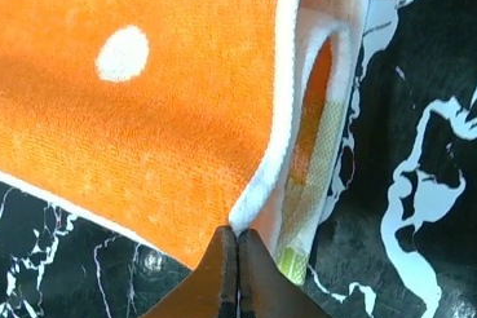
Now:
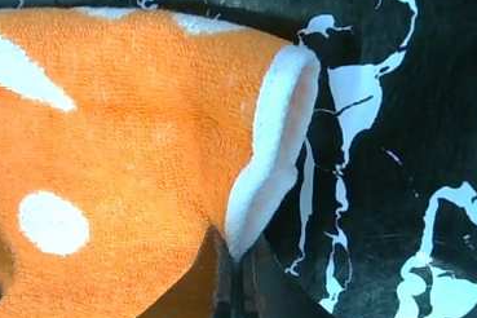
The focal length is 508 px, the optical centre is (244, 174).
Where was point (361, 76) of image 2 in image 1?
[384, 6]
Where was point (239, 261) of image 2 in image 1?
on the gripper
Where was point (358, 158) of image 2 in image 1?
[373, 73]
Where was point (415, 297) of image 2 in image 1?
[402, 199]
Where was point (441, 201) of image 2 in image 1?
[432, 112]
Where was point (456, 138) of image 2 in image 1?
[449, 60]
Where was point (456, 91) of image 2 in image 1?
[453, 22]
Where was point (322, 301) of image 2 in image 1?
[326, 198]
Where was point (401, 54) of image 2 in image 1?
out of view
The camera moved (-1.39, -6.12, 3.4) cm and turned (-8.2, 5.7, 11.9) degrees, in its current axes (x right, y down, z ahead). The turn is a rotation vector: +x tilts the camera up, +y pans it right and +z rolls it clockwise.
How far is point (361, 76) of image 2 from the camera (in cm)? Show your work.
In image 1: (384, 6)
Lens distortion: small
Corrected for the turn = (384, 6) rotated by (8.2, -5.7, -11.9) degrees = (292, -96)
Shift in y = -96 − 76 = -172 px
Pixels from centre = -96 − 174 = -270 px
Depth = (focal length × move down − pixels from centre × move ahead) / shift = (508 × (-6.12) − (-270) × 3.4) / (-172) = (-3108.96 − (-918)) / (-172) = -2190.96 / (-172) = 12.7 cm
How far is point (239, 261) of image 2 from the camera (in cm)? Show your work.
In image 1: it moves with the camera, so can't triangulate
Depth ≈ 11.8 cm
